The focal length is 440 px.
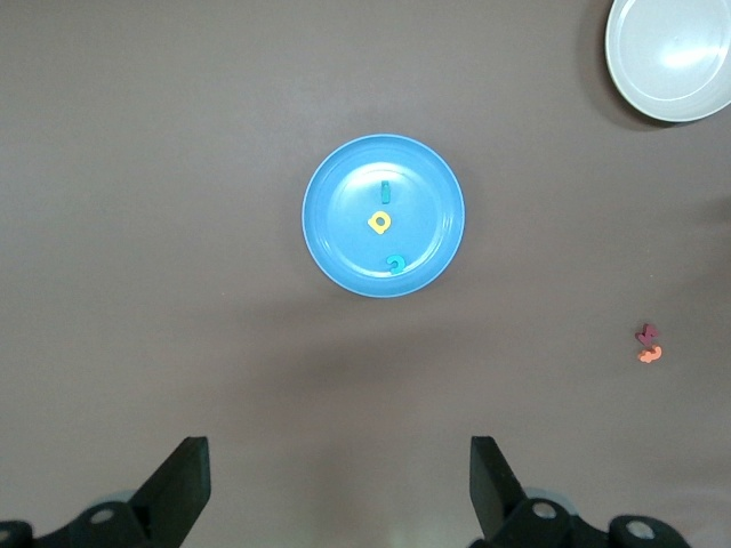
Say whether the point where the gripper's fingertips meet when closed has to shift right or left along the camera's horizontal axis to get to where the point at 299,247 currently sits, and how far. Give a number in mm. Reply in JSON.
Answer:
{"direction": "left", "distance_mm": 77}

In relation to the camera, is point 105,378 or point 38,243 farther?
point 105,378

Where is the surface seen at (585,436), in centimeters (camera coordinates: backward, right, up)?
(-62.8, 30.9, -22.6)

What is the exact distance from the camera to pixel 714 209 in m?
0.579

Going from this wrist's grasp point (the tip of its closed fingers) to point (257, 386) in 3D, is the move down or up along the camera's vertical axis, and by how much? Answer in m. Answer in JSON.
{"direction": "down", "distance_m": 0.081}

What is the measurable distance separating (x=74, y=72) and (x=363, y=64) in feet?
1.102

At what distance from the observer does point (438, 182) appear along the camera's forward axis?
0.543 metres

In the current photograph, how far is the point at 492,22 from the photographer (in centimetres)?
52.3

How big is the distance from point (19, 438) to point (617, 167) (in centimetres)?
86.3

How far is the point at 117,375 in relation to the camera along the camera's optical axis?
0.578 metres

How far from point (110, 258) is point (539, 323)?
1.844 feet

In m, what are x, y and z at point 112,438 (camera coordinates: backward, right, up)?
(-0.593, -0.347, -0.217)

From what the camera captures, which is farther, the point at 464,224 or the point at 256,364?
the point at 256,364

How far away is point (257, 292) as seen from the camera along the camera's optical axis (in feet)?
1.861

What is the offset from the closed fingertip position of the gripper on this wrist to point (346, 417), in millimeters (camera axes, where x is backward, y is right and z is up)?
(-439, -20, -127)

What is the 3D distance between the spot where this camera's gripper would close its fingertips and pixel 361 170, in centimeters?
42.3

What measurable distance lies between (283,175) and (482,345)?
1.117ft

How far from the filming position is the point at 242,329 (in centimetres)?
57.5

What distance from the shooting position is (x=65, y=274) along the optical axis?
55.1 centimetres

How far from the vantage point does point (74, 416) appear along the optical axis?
58.5 centimetres

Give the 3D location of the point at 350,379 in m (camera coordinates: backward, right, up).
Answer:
(-0.594, -0.025, -0.135)

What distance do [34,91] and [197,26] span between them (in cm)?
20.4

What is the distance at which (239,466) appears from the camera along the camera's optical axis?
0.609m

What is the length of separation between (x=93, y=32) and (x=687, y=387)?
0.892 meters
